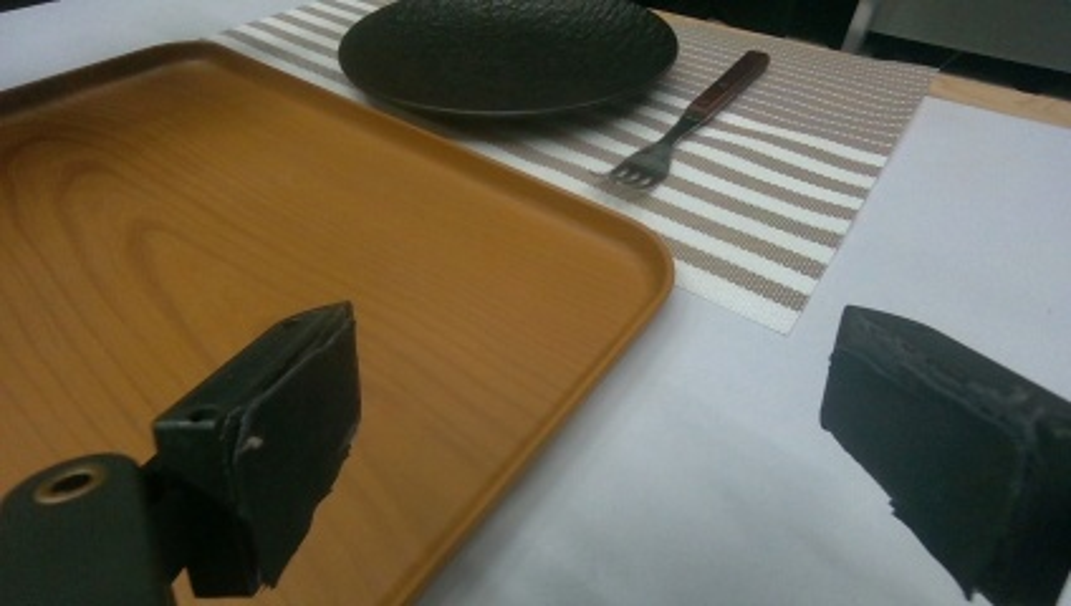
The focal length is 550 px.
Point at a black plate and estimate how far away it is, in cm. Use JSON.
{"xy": [463, 56], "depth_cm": 35.9}
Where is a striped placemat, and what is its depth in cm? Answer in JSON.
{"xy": [756, 203], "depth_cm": 26.0}
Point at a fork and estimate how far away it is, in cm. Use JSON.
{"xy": [640, 170], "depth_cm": 27.6}
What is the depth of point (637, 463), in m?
0.170
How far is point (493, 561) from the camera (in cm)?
15.1
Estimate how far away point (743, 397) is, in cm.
18.6
